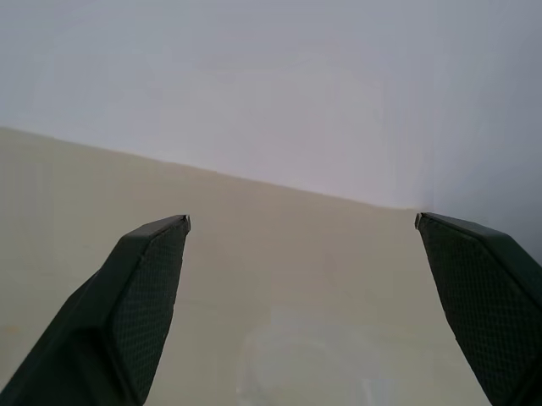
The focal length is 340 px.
Report the depth value at the spot at pixel column 494, row 313.
Answer:
~67mm
Find the distance between the spot at pixel column 148, row 336 and the camera.
Answer:
~69mm
How far into the scene is the spot at pixel column 522, row 382, counting from the camera?
Answer:
~61mm
What's the range from the camera to the spot at pixel column 443, row 275?
Answer:
~86mm
